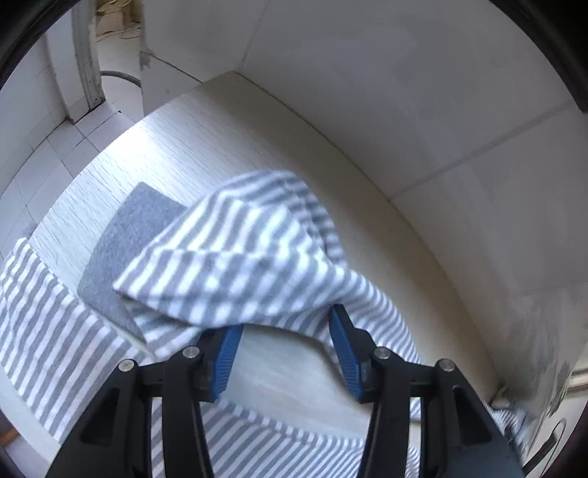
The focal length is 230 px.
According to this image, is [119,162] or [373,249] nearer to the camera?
[119,162]

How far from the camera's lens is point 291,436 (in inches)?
5.13

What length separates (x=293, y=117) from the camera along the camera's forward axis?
189 millimetres

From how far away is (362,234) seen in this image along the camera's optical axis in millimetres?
191

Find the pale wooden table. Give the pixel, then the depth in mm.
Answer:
(176,140), 141 mm

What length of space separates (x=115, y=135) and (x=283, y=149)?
1.267 m

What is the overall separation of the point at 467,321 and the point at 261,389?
1.064 ft

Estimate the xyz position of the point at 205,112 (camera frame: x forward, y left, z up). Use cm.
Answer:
(15.4, 6.8, 11.7)

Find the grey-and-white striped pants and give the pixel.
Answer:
(239, 250)

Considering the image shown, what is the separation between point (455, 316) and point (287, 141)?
0.999ft

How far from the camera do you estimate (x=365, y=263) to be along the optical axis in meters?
0.187

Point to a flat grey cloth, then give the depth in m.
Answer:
[125,254], 0.114 m

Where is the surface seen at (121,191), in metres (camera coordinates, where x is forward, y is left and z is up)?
(0.120, 0.113, 0.041)

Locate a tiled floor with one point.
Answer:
(55, 147)

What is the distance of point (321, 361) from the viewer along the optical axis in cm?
15.3

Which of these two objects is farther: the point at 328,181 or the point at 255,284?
the point at 328,181

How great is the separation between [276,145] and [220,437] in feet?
0.747

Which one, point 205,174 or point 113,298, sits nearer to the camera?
point 113,298

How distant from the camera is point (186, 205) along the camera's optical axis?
5.40 inches

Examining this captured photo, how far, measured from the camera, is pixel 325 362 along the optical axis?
0.155m

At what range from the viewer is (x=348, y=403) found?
0.155m
